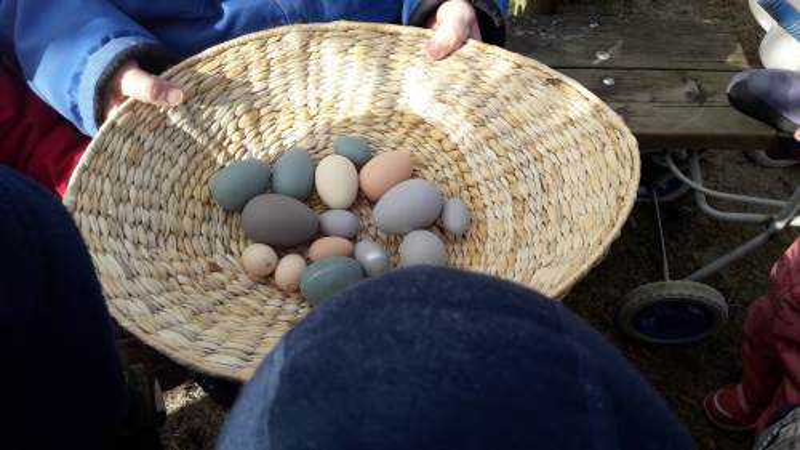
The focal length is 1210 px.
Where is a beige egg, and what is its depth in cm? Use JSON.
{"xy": [336, 181], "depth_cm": 125.0}
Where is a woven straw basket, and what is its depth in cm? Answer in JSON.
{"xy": [316, 100], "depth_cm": 130.8}
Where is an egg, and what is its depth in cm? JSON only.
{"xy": [279, 220], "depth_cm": 120.7}
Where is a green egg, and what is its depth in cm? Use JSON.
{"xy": [330, 277], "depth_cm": 114.4}
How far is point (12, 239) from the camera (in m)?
0.781
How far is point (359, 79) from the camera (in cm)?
129.6
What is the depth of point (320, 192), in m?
1.268
